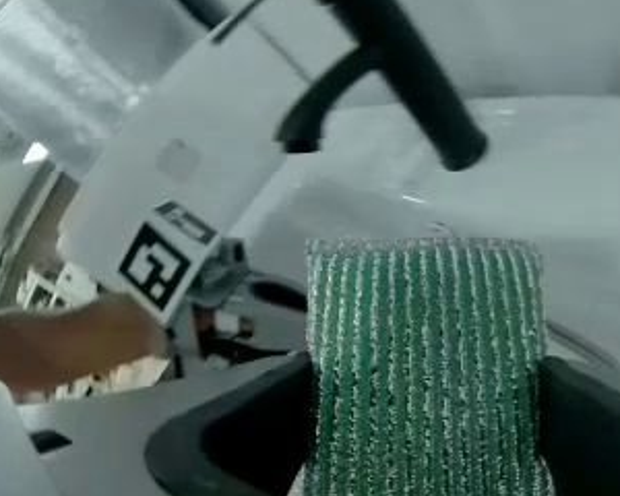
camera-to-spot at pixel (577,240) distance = 13.2 centimetres
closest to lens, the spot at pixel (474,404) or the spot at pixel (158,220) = the spot at pixel (474,404)
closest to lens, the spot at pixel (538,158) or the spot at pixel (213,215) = the spot at pixel (538,158)
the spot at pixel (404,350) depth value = 8.6 centimetres
